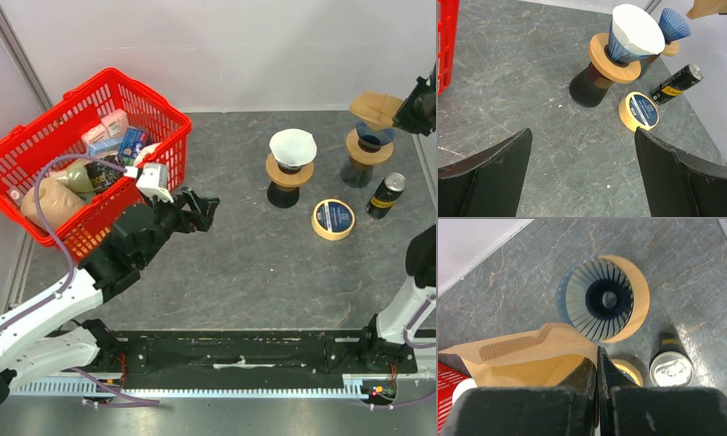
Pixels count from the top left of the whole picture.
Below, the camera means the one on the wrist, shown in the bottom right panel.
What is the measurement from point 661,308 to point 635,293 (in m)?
0.150

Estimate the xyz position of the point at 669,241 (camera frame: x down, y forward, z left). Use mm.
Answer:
(-161, 351, -164)

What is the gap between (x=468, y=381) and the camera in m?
0.281

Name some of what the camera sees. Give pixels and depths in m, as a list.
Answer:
- empty dripper [603, 300]: 0.279 m
- brown filter [526, 354]: 0.145 m

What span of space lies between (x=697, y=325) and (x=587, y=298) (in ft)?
0.753

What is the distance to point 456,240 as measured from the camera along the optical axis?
0.448 meters

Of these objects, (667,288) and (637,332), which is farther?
(637,332)

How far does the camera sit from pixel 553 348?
14.6cm

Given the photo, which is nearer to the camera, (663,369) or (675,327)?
(663,369)

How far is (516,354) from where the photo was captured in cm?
14.7

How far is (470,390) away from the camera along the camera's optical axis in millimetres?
36

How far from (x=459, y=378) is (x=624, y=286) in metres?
0.566

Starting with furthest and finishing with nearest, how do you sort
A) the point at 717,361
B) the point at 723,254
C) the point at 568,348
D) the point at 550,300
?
1. the point at 550,300
2. the point at 717,361
3. the point at 723,254
4. the point at 568,348

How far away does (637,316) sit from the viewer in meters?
0.255

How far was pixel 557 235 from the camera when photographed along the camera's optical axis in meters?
0.440

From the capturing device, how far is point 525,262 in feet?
1.584

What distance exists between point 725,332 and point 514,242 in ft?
1.645

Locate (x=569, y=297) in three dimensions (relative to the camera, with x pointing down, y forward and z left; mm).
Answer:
(-37, 246, 15)
